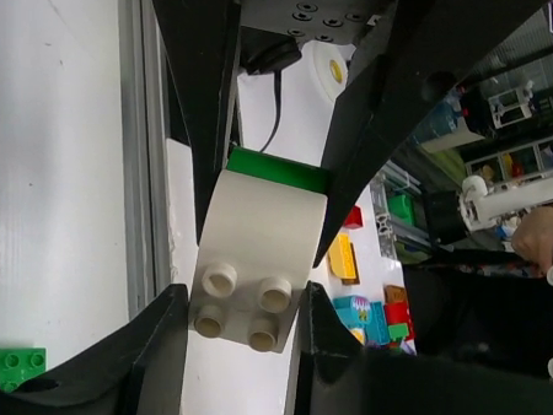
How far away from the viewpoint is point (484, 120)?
4.48m

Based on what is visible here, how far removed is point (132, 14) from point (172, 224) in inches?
8.46

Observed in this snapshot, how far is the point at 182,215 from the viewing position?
0.45 metres

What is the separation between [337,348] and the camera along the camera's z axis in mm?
92

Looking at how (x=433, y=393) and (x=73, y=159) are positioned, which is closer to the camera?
(x=433, y=393)

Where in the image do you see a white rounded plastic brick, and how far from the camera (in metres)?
[256, 255], 0.135 metres

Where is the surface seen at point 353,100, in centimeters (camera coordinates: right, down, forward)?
(2.1, -3.0, 14.2)

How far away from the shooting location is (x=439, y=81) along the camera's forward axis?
11.9 cm

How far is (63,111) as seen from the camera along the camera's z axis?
37.1 centimetres

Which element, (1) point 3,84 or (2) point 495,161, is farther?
(2) point 495,161

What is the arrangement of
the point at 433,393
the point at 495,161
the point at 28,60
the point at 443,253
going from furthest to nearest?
1. the point at 495,161
2. the point at 443,253
3. the point at 28,60
4. the point at 433,393

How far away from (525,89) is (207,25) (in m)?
5.00

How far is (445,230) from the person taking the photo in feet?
3.46

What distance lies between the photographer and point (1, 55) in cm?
33.9

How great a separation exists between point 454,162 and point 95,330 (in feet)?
16.21

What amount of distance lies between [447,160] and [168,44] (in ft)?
16.11

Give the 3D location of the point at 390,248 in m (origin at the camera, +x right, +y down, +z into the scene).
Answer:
(0.200, 0.074, 0.870)

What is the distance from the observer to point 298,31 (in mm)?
170
